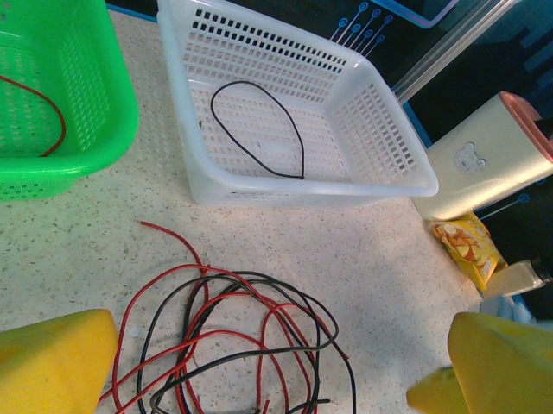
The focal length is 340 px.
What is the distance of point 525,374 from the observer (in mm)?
65

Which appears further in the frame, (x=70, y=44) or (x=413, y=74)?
(x=413, y=74)

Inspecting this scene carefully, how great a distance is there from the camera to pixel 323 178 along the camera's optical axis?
489 mm

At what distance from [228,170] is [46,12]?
237mm

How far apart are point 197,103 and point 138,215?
0.600ft

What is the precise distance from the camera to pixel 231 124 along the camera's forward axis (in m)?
0.445

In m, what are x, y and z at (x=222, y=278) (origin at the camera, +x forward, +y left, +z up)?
(0.328, 0.052, -0.070)

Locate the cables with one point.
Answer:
(232, 336)

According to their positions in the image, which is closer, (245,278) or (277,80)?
(245,278)

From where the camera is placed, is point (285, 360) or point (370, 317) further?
point (370, 317)

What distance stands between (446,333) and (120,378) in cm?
42.0

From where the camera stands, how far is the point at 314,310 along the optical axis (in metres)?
0.375

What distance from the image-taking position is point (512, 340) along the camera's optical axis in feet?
0.236

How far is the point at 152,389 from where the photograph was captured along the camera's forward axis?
259 millimetres

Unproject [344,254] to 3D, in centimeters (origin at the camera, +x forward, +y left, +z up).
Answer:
(44.4, -8.9, -6.3)

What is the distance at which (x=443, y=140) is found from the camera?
21.81 inches

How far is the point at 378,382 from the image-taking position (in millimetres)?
370

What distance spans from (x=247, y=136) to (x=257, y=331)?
9.80 inches
